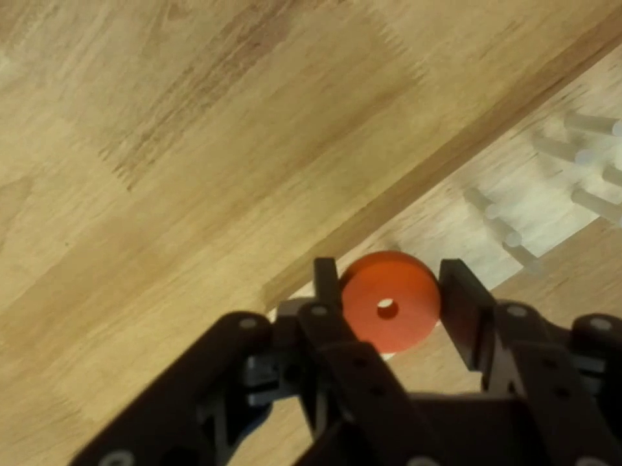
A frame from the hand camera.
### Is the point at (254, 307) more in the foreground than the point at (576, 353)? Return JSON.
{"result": false}

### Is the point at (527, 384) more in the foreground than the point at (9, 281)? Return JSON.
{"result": true}

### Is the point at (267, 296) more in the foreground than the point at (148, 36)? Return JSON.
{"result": false}

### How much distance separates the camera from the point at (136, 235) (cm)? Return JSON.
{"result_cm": 22.9}

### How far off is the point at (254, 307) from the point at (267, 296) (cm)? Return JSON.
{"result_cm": 0.9}

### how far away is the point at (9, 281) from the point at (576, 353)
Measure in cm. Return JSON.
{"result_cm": 25.1}

